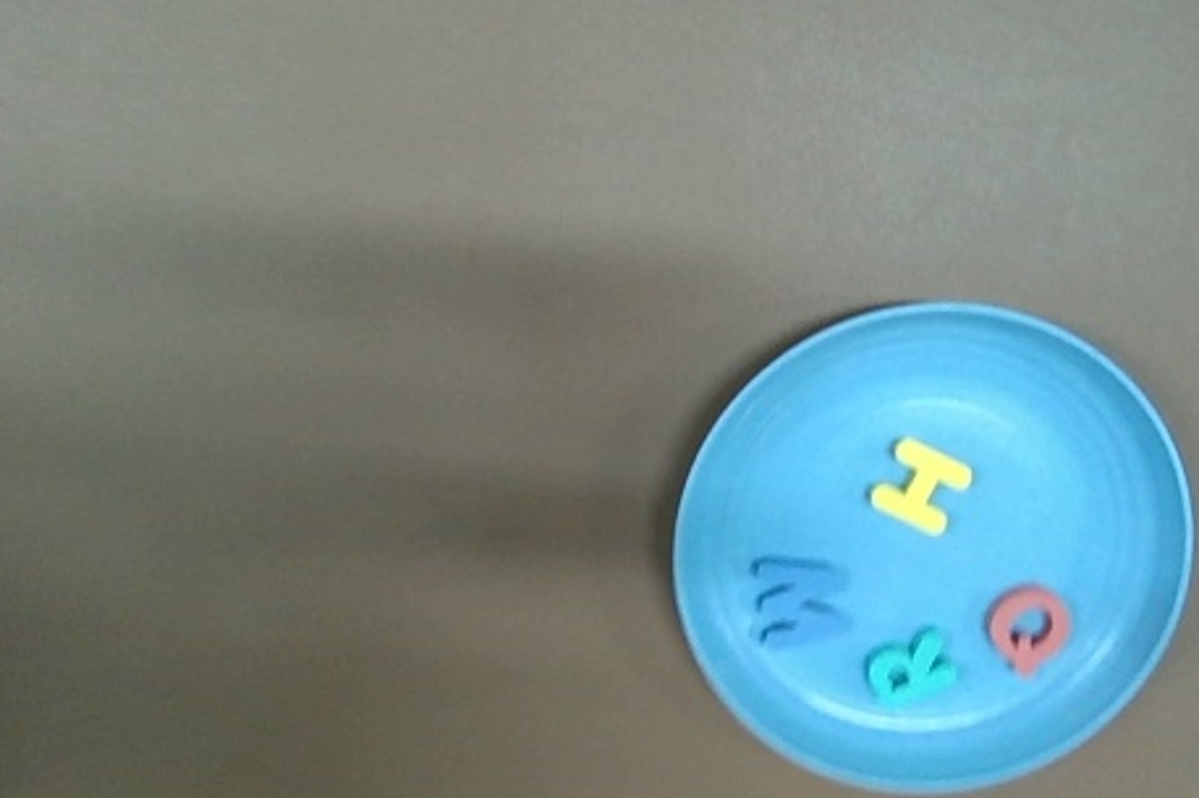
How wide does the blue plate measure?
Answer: 195 mm
